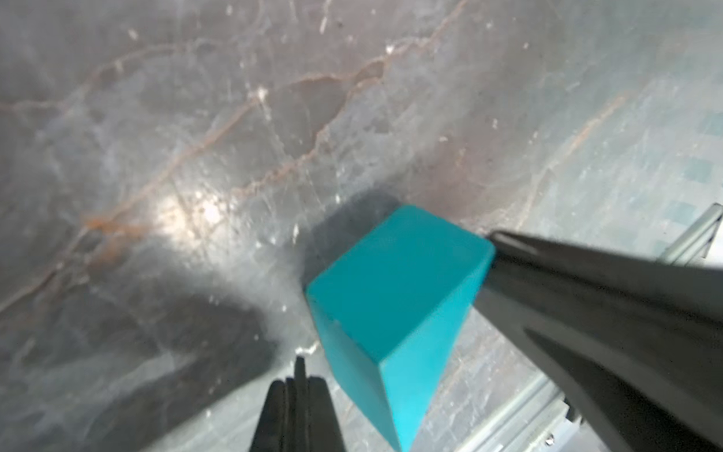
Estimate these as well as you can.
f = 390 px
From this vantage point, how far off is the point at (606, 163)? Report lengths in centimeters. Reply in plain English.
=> Estimated at 23.3 cm.
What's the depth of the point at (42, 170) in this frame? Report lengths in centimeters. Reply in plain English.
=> I'd estimate 5.3 cm.
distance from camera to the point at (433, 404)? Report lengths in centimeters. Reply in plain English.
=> About 18.6 cm.
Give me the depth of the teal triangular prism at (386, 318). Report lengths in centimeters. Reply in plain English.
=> Estimated at 9.5 cm.
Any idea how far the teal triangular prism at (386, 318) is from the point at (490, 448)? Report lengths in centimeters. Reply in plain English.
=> Looks like 21.5 cm.
